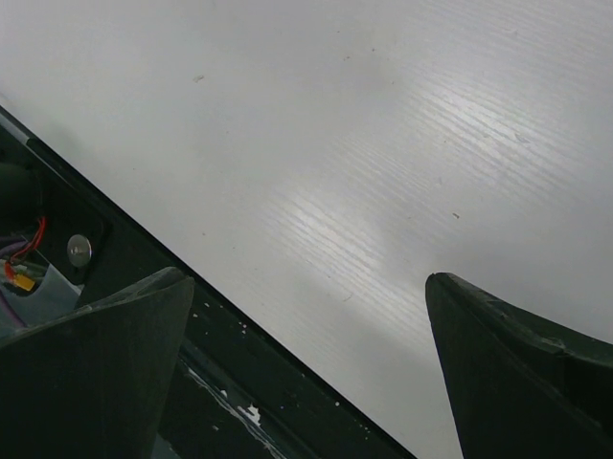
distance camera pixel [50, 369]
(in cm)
about 7.2 cm
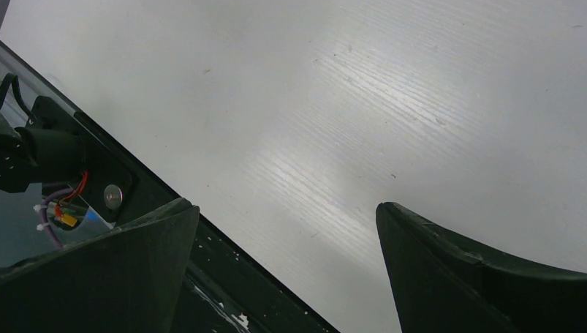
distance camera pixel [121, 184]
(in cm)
about 36.5 cm
